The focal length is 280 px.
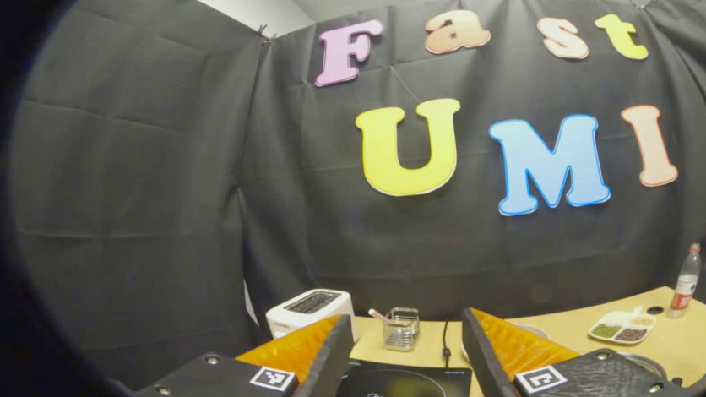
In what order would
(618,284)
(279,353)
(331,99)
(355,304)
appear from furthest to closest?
(331,99) > (355,304) > (618,284) > (279,353)

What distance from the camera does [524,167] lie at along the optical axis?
67.1 centimetres

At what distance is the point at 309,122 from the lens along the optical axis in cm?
100.8

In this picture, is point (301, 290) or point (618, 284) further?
point (301, 290)

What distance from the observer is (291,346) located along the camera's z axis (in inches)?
4.34

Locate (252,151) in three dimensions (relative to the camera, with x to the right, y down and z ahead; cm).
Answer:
(-43.5, -21.5, 108.4)

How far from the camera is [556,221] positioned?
61.2 centimetres

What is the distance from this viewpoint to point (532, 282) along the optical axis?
62.6cm

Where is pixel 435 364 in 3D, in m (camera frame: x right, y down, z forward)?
(0.162, 0.443, 0.494)

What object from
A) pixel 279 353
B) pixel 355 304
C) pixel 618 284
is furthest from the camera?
pixel 355 304

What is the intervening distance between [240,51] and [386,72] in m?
0.808

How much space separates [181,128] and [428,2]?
1.210 metres

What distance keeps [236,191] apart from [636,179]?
145.8cm

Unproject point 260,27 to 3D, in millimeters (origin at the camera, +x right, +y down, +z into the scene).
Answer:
(-643, -1146, 1276)

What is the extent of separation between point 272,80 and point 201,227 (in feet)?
2.611

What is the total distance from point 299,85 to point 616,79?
1.302 metres

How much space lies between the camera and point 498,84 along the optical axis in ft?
2.392

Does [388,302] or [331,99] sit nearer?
[388,302]

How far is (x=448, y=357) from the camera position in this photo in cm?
49.5

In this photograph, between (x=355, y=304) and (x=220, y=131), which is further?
(x=220, y=131)

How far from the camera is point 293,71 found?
1096 millimetres

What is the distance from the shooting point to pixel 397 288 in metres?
0.806

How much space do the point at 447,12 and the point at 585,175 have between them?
950 millimetres
